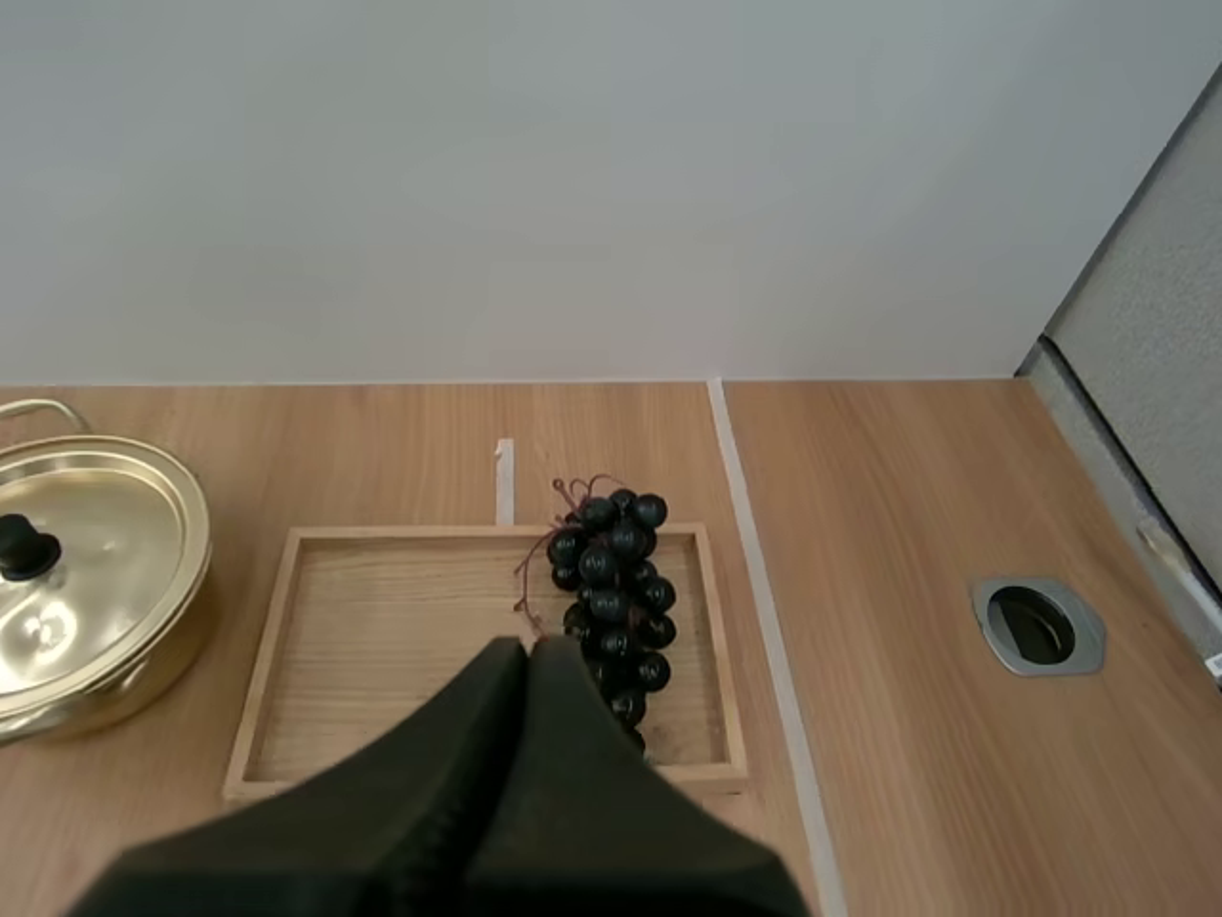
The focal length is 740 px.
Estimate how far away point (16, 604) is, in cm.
35.6
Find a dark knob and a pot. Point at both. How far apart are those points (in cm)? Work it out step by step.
Dark knob: pixel (27, 549), depth ≈ 35.8 cm
Pot: pixel (104, 514), depth ≈ 39.6 cm
Gap in the image plane ≈ 1.8 cm
Depth gap = 39.6 - 35.8 = 3.8 cm
Total distance = sqrt(gap in the image plane^2 + depth gap^2) = sqrt(1.8^2 + 3.8^2) = 4.2 cm
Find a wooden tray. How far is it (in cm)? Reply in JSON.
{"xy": [379, 612], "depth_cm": 43.9}
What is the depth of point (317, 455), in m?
0.521
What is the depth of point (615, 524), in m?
0.419
